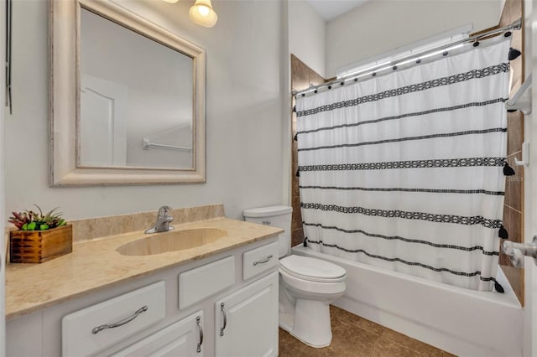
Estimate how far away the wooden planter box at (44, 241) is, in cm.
76.7
